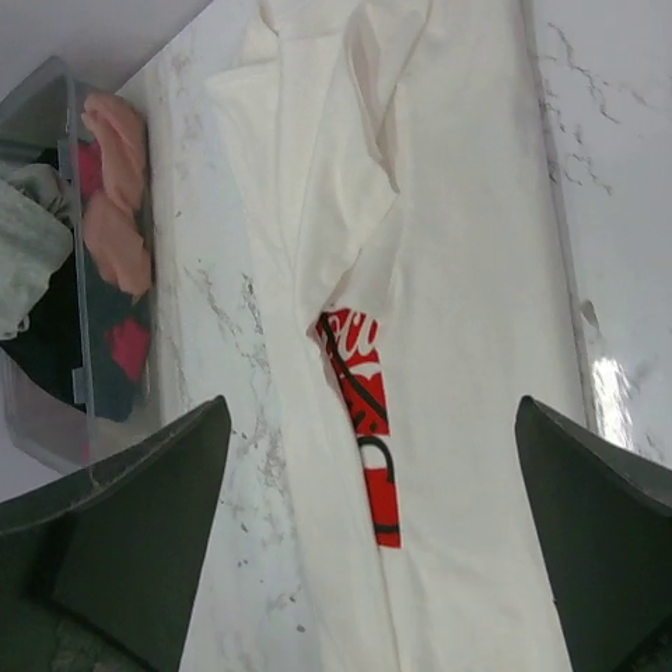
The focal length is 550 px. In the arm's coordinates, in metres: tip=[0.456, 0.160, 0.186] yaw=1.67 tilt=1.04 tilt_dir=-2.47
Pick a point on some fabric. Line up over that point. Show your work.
Fabric: at (378, 119)
Going straight down, the gripper lands at: (604, 363)
Error right in the picture ≈ -0.149 m
Error up in the picture ≈ 0.156 m
Picture right, in the arm's axes = (cos(yaw), sin(yaw)) = (cos(1.67), sin(1.67)) = (-0.099, 0.995)
Picture up, in the arm's axes = (-sin(yaw), cos(yaw)) = (-0.995, -0.099)
Move = error right × picture right + error up × picture up = -0.149 × (-0.099, 0.995) + 0.156 × (-0.995, -0.099) = (-0.140, -0.164) m
New position = tip + move = (0.456, 0.160) + (-0.140, -0.164) = (0.316, -0.004) m
Length of the move = √((-0.140)² + (-0.164)²) = 0.216 m
Lined up already (within 0.02 m)? 0.216 ≥ 0.02, so no
